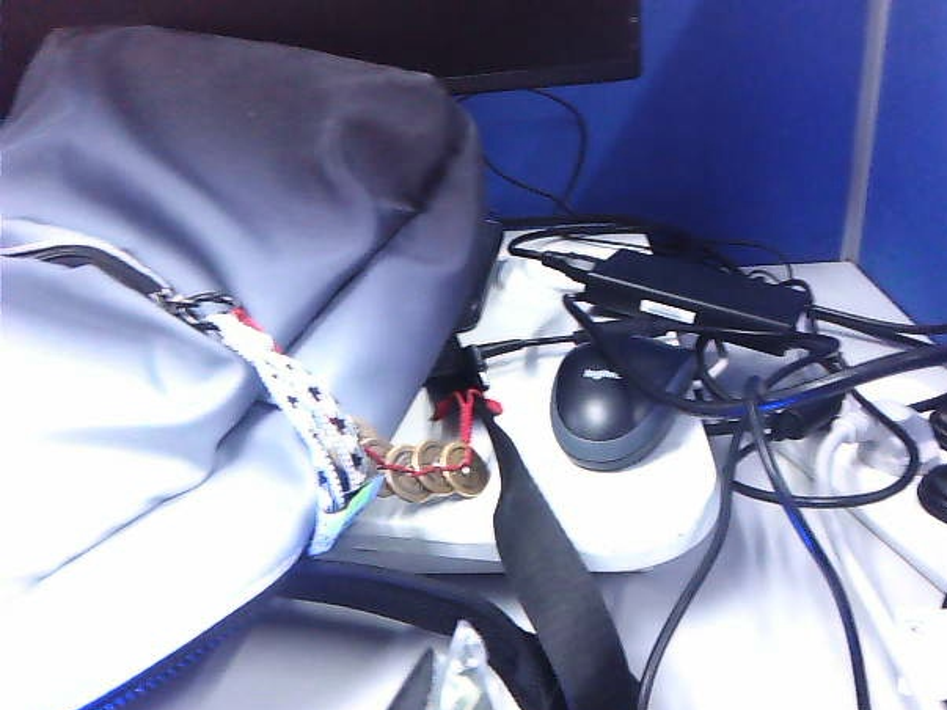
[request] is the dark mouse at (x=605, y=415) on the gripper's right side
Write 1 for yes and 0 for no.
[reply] 1
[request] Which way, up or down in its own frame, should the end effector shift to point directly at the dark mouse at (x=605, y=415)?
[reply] down
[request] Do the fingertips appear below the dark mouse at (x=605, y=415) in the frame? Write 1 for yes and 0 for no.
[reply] 1
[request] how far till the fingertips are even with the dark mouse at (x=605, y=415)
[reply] 21.2 cm
